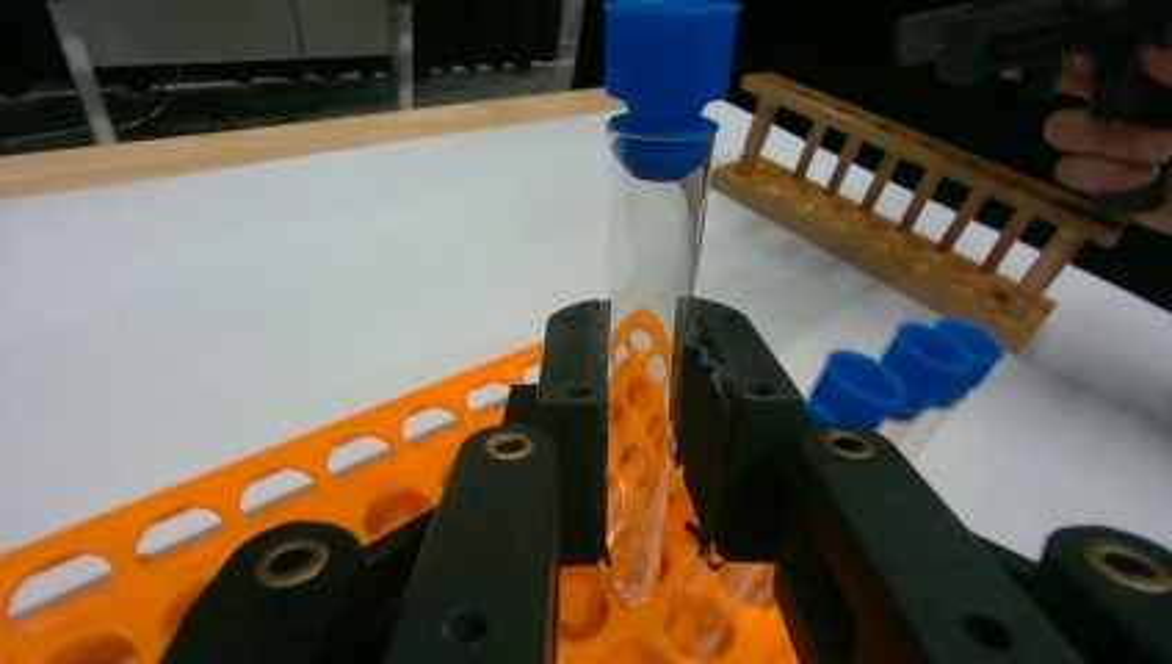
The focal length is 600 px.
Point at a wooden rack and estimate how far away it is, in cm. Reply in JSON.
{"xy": [957, 283], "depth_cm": 39.1}
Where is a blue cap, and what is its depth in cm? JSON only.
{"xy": [855, 394], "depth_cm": 11.6}
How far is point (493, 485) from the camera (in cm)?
6.3
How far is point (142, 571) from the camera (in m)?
0.14
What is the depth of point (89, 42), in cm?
130.9
